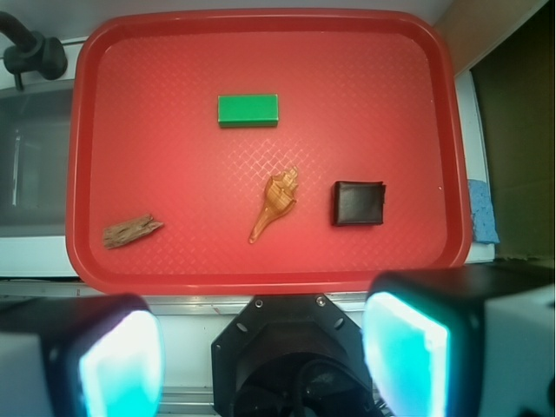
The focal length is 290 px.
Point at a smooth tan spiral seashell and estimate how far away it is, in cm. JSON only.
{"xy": [275, 203], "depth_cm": 27.0}
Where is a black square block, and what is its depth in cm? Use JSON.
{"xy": [359, 201], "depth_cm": 28.1}
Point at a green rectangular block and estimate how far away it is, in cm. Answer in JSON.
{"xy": [247, 110], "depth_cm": 28.9}
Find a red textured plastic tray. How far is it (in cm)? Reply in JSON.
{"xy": [382, 105], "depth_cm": 30.2}
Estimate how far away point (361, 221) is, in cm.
28.1
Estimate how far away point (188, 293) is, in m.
0.278
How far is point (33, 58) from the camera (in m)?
0.274
